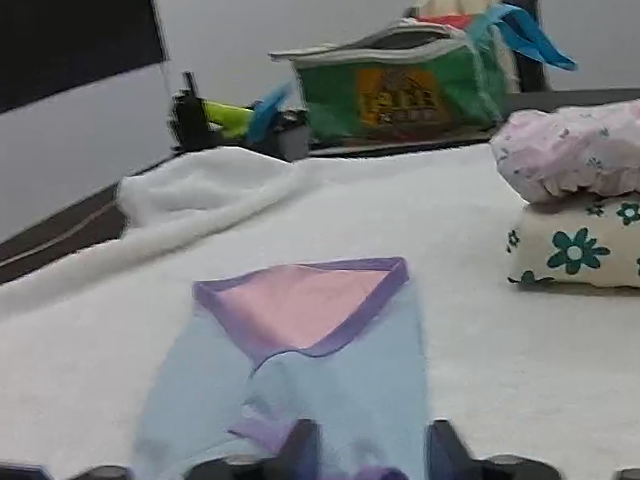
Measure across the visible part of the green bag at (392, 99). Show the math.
Physical size ≈ 15.1 cm
Opposite edges: (382, 30), (399, 140)
Apparent size = √((399 - 382)² + (140 - 30)²) = 111 px
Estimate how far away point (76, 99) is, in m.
2.185
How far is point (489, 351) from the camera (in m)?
0.316
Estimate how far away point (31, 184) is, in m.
2.039
